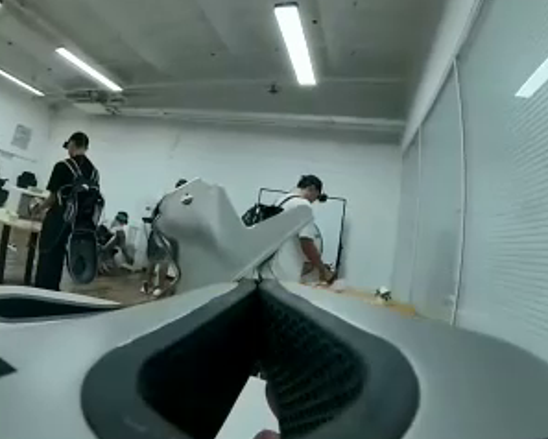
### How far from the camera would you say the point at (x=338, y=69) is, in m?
Approximately 3.65 metres.

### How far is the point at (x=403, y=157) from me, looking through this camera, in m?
Estimated at 3.62 metres.

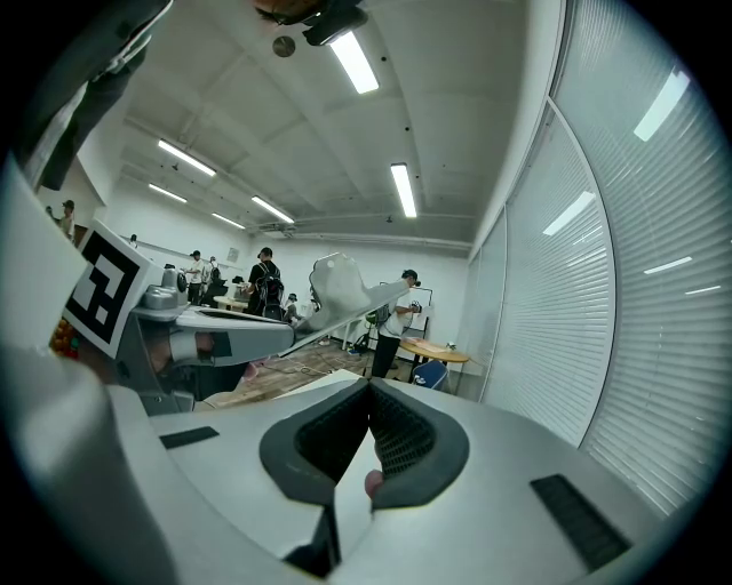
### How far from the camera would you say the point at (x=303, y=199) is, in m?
Approximately 4.29 metres.

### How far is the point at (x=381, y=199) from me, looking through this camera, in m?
Estimated at 3.90 metres.

